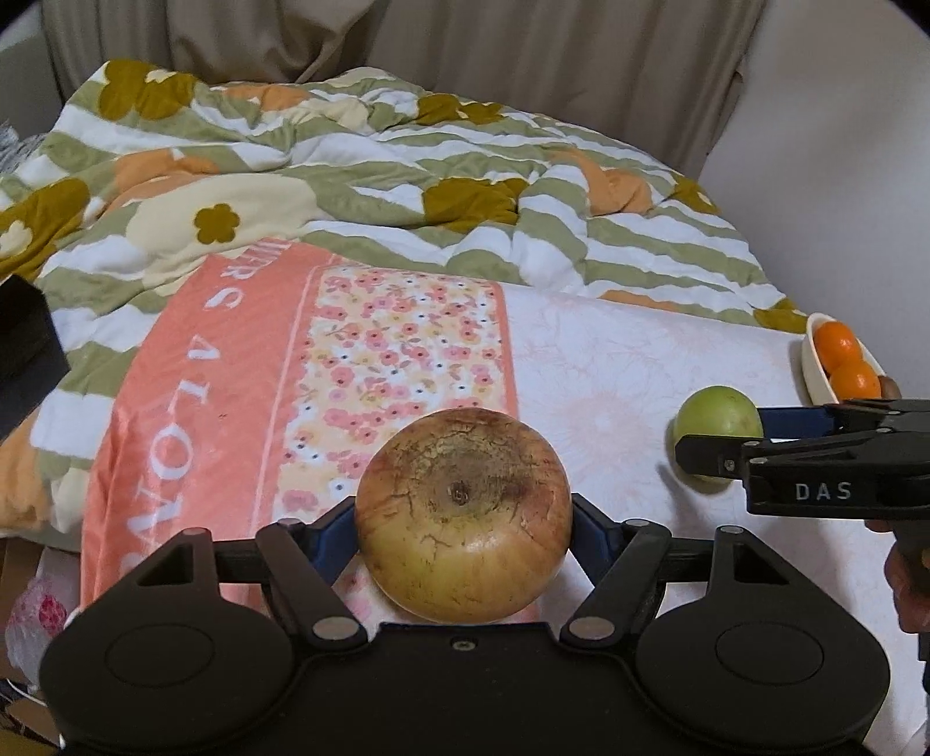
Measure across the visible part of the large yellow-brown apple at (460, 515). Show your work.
Real size ≈ 6.3 cm
Endpoints: (356, 515), (571, 515)
Size in pixels = 571 - 356 = 215 px
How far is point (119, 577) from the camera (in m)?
0.11
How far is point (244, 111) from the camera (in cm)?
61.4
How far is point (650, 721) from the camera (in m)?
0.04
